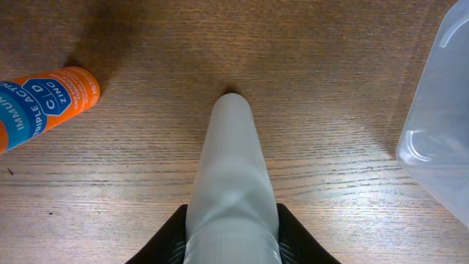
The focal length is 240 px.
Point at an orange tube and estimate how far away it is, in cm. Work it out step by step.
Position in the image: (44, 106)
Edges: (27, 76), (53, 127)
Size in pixels = √((53 - 27)² + (127 - 76)²) = 57 px
Physical size ≈ 2.7 cm
Distance from the camera = focal length × physical size / size in pixels = 240 × 2.7 / 57 = 11.4 cm
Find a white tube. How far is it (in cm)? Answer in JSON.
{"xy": [231, 176], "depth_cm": 8.5}
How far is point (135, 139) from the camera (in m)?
0.170
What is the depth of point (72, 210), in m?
0.195
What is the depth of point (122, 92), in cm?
15.7
